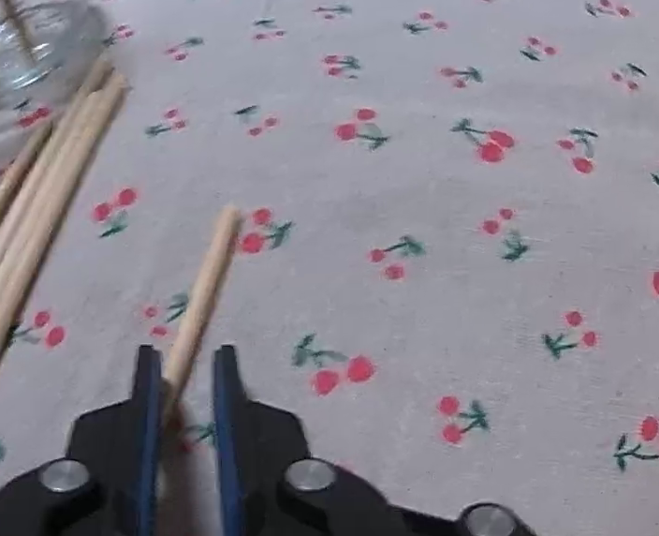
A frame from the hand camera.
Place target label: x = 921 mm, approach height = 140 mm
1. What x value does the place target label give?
921 mm
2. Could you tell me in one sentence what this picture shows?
A black gripper with blue-lined jaws reaches toward a thin wooden stick on a cherry-print cloth, with more sticks and part of a clear glass container at the left.
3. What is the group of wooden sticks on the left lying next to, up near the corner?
A clear glass container
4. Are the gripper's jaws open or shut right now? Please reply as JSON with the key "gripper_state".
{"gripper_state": "open"}
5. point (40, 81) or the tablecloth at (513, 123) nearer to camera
tablecloth at (513, 123)
